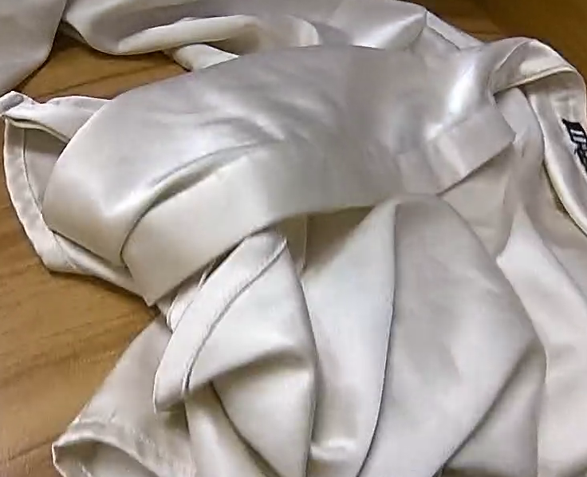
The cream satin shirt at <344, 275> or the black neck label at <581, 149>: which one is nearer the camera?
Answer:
cream satin shirt
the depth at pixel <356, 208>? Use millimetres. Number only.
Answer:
225
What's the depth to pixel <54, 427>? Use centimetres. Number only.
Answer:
18.2
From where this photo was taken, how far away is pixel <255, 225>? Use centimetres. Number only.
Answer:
20.0
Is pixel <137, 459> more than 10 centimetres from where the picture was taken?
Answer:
Yes.
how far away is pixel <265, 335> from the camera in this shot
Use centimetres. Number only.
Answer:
17.0
